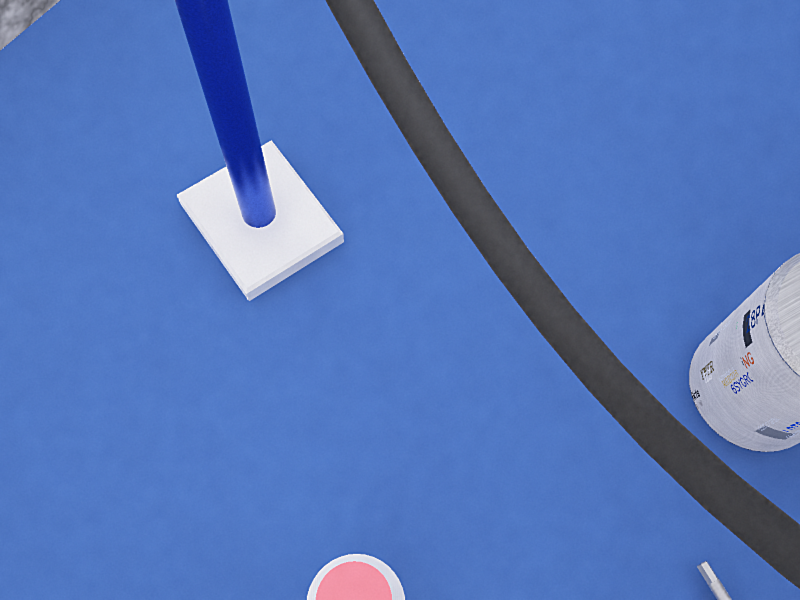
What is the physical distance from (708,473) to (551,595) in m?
0.275

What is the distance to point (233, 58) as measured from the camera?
14.27 inches

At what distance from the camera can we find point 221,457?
18.12 inches

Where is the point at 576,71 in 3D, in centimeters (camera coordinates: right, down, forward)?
(11.6, -15.0, 56.2)

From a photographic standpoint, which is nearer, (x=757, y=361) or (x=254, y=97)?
(x=757, y=361)

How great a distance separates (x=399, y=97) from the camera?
21.2 cm

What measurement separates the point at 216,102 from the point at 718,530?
1.094ft

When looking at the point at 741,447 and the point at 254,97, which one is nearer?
the point at 741,447

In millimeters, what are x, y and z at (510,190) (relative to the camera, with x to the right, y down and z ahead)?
(68, -67, 527)

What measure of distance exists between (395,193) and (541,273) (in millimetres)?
320

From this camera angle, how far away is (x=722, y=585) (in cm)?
43.2

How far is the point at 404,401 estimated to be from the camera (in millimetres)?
475

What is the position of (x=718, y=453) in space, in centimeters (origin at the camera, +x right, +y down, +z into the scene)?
(17.4, 8.4, 46.8)

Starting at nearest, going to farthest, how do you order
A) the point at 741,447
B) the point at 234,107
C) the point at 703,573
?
the point at 234,107, the point at 703,573, the point at 741,447

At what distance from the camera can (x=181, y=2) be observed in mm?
327

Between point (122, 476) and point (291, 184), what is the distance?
190mm

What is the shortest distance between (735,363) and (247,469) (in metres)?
0.255

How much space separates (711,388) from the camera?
1.473 ft

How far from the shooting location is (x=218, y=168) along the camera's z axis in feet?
1.733

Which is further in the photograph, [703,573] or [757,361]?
[703,573]

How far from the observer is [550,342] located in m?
0.212

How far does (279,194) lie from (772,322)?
0.908 feet

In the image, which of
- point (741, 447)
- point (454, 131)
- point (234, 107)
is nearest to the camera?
point (234, 107)
